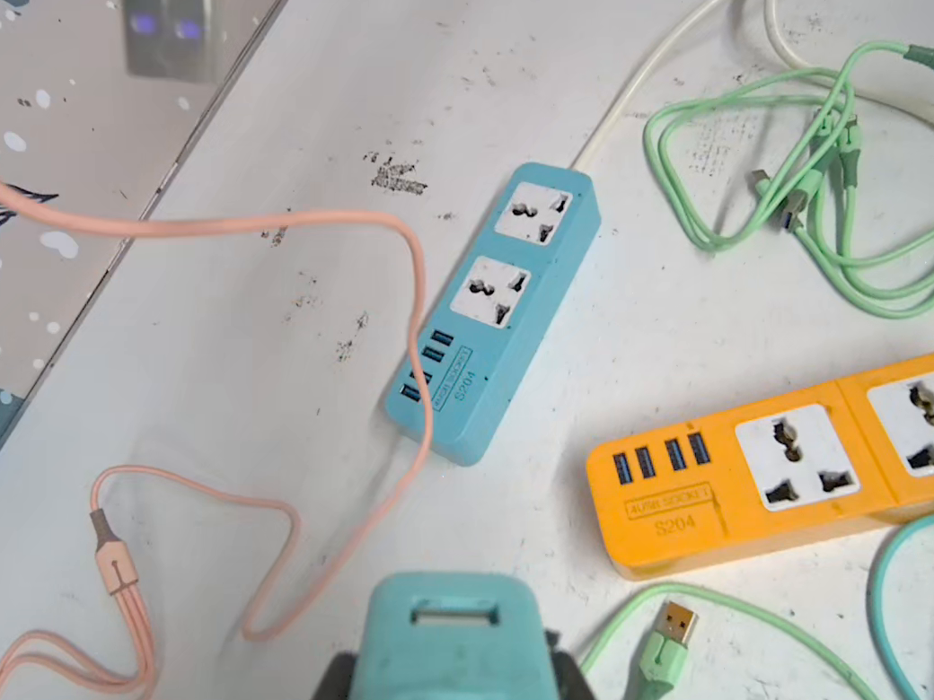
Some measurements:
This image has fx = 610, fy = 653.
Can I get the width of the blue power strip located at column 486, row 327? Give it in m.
around 0.056 m

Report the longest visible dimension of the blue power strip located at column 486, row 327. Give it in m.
around 0.153 m

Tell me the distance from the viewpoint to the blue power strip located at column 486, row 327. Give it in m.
around 0.307 m

